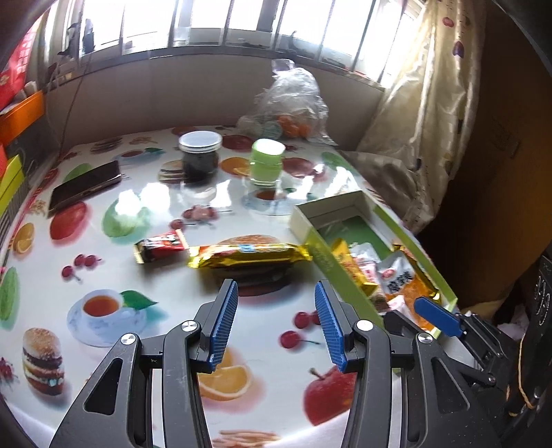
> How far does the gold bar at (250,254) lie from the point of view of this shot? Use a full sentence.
Measured from the camera, the gold bar at (250,254) is 224 millimeters away.
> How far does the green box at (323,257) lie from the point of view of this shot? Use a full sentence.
Measured from the camera, the green box at (323,257) is 243 millimeters away.
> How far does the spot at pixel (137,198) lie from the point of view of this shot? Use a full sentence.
Measured from the camera, the spot at pixel (137,198) is 271 millimeters away.
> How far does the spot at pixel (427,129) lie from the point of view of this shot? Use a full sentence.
Measured from the camera, the spot at pixel (427,129) is 481 millimeters away.
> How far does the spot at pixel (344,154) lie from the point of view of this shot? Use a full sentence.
Measured from the camera, the spot at pixel (344,154) is 682 millimeters away.
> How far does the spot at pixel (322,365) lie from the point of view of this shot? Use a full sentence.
Measured from the camera, the spot at pixel (322,365) is 175 millimeters away.
